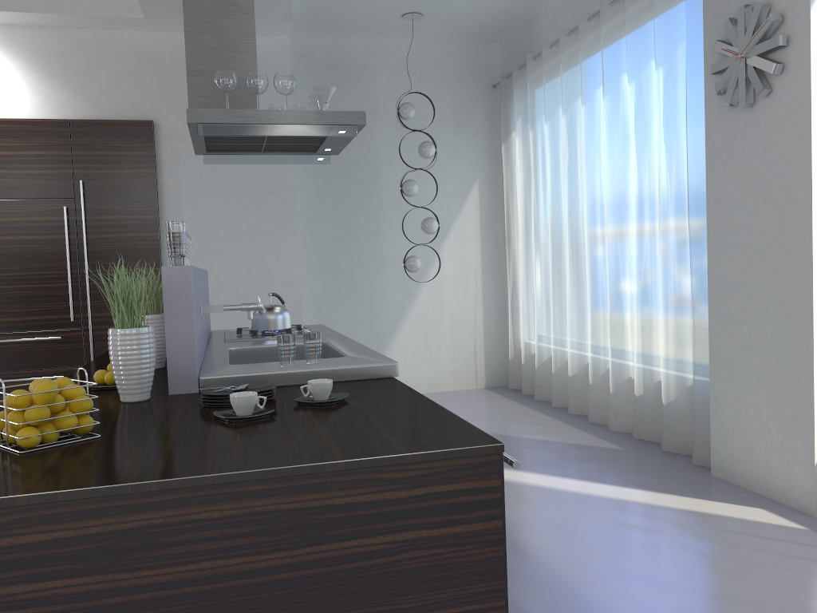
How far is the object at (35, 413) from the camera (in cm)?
174.6
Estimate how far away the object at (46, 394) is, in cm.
175.6
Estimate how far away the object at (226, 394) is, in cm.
227.6
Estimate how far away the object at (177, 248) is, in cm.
252.7
